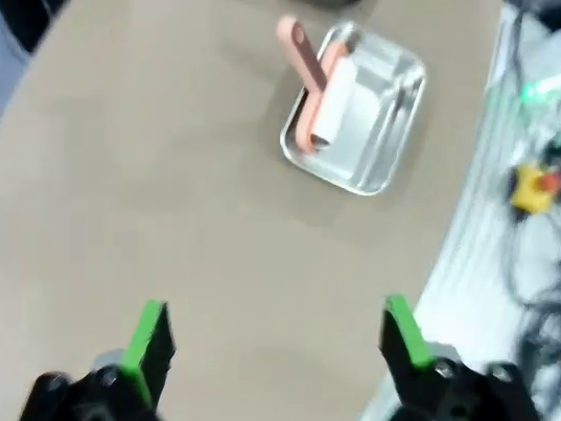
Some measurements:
Can you tell how far point (125, 44) is from the camera, in cm? Number only.
=> 42.4
i need the depth for point (63, 100)
I need it in cm. Number only.
=> 41.0
What is the true 3D distance from point (253, 211) to point (152, 253), in cm? Number only.
=> 12.8
Distance of point (199, 350) from the lens, in cm? Number only.
=> 42.4
